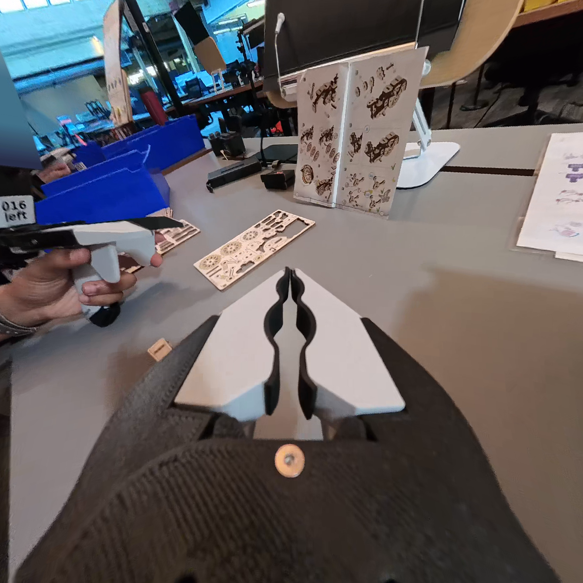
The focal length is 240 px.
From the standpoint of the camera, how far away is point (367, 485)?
0.152ft

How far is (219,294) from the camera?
0.972 ft

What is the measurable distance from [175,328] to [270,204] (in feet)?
0.899

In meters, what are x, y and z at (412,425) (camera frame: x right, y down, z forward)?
(0.030, 0.033, 0.060)

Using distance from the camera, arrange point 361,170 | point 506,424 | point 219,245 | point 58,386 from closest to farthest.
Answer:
point 506,424 < point 58,386 < point 361,170 < point 219,245

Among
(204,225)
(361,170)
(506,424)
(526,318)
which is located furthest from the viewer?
(204,225)

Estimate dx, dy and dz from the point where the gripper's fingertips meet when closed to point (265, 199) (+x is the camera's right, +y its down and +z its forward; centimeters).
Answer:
(-4.9, -15.9, 30.9)

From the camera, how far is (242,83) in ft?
7.346

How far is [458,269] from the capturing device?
0.233m

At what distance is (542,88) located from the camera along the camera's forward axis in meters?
1.529

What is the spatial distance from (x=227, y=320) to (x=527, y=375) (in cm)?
19.3

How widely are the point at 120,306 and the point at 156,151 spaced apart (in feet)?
2.326

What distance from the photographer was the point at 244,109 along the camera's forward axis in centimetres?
306.9

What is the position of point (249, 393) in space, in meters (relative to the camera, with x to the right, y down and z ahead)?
(-0.012, 0.028, 0.067)

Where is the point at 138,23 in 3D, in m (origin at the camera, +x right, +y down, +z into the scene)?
(-0.777, -1.358, 1.241)

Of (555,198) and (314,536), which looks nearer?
(314,536)

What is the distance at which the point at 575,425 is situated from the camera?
13.6 centimetres

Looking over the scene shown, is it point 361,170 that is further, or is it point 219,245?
point 219,245

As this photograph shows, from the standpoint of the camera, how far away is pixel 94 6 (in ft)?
14.303

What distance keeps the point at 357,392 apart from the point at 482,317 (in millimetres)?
184

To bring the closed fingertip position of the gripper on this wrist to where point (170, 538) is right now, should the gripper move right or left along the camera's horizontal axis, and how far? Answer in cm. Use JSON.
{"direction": "left", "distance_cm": 2.0}

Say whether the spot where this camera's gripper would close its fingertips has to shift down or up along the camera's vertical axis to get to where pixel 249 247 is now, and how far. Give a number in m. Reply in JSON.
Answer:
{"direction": "up", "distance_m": 0.048}

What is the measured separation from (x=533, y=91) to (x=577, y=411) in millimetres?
2380

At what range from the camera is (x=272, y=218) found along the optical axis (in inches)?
15.46

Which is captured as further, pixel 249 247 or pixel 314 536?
pixel 249 247

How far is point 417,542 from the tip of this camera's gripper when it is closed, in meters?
0.127

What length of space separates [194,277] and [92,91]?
7.005 meters
